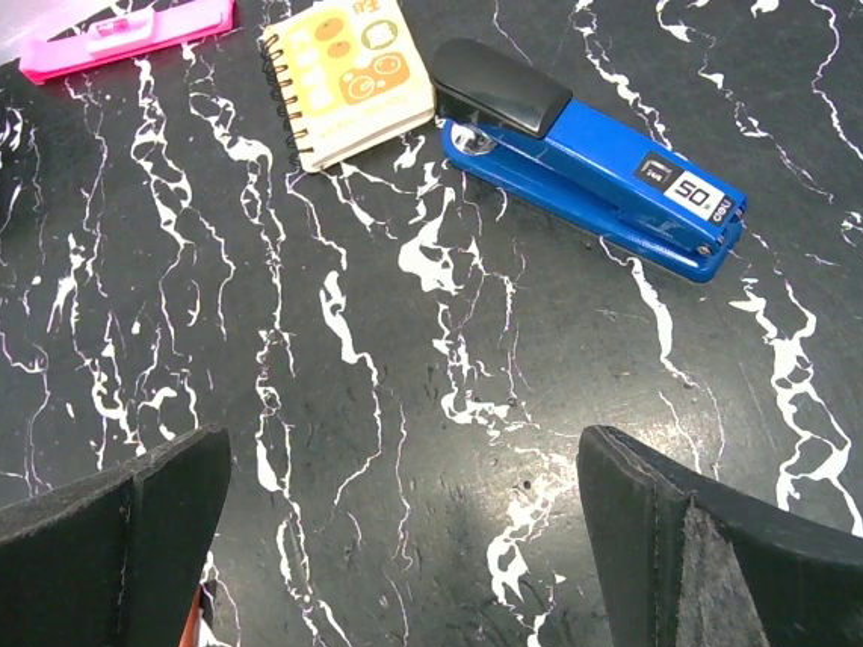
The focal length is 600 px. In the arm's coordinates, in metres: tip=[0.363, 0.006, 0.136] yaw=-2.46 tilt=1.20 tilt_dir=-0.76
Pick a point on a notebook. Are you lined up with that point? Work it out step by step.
Notebook: at (345, 61)
Going straight down, the gripper lands at: (494, 484)
Error right in the image ≈ -0.073 m
Error up in the image ≈ 0.233 m
Image right, in the arm's axes = (cos(yaw), sin(yaw)) = (cos(-2.46), sin(-2.46)) = (-0.777, -0.630)
Image up, in the arm's axes = (-sin(yaw), cos(yaw)) = (0.630, -0.777)
Move = error right · image right + error up · image up = -0.073 · (-0.777, -0.630) + 0.233 · (0.630, -0.777) = (0.204, -0.135) m
New position = tip + move = (0.363, 0.006) + (0.204, -0.135) = (0.567, -0.129) m
Length of the move = √(0.204² + (-0.135)²) = 0.245 m
Lined up (within 0.02 m)? 0.245 ≥ 0.02, so no
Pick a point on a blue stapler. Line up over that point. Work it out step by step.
Blue stapler: at (519, 132)
Going straight down, the gripper lands at: (494, 484)
Error right in the image ≈ 0.025 m
Error up in the image ≈ 0.138 m
Image right, in the arm's axes = (cos(yaw), sin(yaw)) = (cos(-2.46), sin(-2.46)) = (-0.777, -0.630)
Image up, in the arm's axes = (-sin(yaw), cos(yaw)) = (0.630, -0.777)
Move = error right · image right + error up · image up = 0.025 · (-0.777, -0.630) + 0.138 · (0.630, -0.777) = (0.068, -0.123) m
New position = tip + move = (0.363, 0.006) + (0.068, -0.123) = (0.431, -0.117) m
Length of the move = √(0.068² + (-0.123)²) = 0.141 m
Lined up before moving (within 0.02 m)? 0.141 ≥ 0.02, so no
